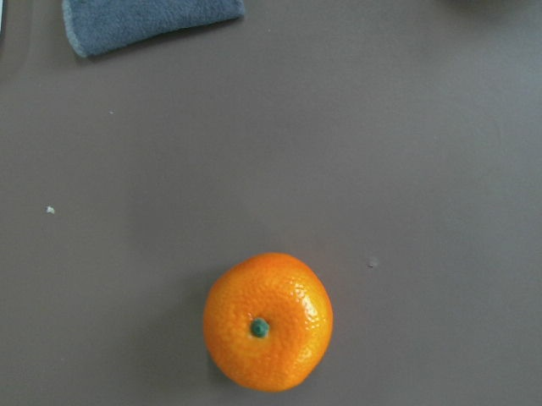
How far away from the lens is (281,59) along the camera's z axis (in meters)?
0.269

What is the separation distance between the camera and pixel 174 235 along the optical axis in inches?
10.33

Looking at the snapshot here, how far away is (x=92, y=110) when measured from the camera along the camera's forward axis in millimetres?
278

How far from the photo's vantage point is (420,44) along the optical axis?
261mm

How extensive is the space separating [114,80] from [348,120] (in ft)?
0.549

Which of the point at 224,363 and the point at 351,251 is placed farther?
the point at 351,251

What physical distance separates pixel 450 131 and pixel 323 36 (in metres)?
0.106

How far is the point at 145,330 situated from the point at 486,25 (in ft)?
0.989

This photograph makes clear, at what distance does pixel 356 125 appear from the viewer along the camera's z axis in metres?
0.259

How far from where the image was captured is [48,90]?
0.284 metres

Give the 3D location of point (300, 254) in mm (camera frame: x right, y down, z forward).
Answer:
(18, 34, 253)

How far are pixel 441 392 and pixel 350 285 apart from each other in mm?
82

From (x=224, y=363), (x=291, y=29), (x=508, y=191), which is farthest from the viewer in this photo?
(x=291, y=29)

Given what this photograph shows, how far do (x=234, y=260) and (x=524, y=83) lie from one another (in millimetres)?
220

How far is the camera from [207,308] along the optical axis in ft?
0.682

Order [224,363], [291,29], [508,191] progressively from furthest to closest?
[291,29], [508,191], [224,363]

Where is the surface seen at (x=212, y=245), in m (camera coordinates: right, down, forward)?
(-0.039, 0.029, 0.259)

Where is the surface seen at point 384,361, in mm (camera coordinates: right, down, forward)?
(69, 98, 240)

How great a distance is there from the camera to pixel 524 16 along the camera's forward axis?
25.6 centimetres

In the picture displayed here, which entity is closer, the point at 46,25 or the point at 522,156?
the point at 522,156

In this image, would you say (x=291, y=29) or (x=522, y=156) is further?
(x=291, y=29)

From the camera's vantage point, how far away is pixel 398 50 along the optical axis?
0.859 feet

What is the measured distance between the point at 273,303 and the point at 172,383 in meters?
0.106
